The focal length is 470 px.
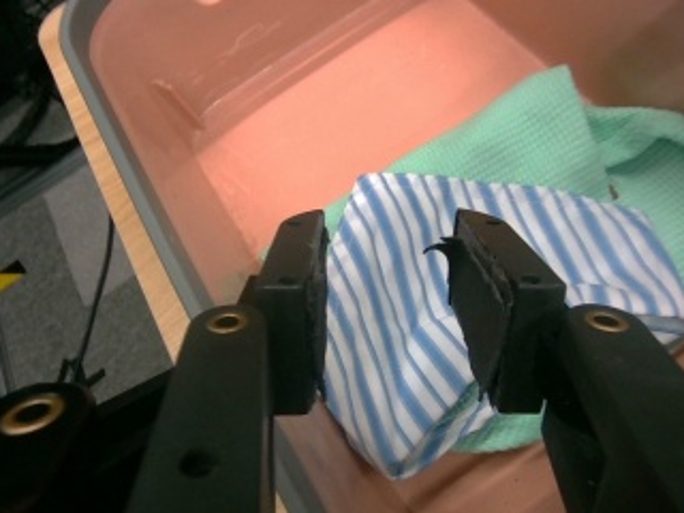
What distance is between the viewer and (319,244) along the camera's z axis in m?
0.098

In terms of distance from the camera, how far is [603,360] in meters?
0.063

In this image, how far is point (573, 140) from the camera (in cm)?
18.3

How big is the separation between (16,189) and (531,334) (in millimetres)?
1483

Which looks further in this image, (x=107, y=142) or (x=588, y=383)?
(x=107, y=142)

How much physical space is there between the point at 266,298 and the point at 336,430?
0.094m

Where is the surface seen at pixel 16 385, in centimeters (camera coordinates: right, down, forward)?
(-72.8, 29.0, 105.4)

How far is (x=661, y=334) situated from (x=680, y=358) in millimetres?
22

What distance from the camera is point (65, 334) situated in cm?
106.9

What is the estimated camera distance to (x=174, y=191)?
7.01 inches

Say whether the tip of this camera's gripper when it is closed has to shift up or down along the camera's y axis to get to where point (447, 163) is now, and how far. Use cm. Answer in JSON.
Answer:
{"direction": "up", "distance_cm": 4.1}

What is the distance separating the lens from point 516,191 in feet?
0.604

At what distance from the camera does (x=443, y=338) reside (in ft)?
0.526

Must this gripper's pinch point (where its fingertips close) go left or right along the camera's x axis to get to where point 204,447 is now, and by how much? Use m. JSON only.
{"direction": "left", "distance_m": 0.029}

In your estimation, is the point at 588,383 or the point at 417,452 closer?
the point at 588,383

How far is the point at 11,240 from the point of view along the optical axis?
1206 mm

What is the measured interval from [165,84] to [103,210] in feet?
3.466

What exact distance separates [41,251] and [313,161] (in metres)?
1.182

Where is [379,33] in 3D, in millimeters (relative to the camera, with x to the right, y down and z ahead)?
(21, -126, 260)

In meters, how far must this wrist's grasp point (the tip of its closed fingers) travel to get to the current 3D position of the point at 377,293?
0.055

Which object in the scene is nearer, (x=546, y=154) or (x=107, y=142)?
(x=107, y=142)

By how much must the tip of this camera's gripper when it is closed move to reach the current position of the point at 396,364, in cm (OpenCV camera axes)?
(0.5, 3.5, 4.7)

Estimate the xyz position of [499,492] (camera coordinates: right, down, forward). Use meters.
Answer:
(0.058, 0.088, 0.169)

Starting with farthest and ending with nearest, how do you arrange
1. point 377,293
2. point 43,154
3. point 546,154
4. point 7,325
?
point 43,154
point 7,325
point 546,154
point 377,293

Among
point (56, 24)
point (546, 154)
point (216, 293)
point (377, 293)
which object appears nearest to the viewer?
point (216, 293)

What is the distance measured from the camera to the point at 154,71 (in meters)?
0.229

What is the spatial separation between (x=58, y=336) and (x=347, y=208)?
112.2 cm
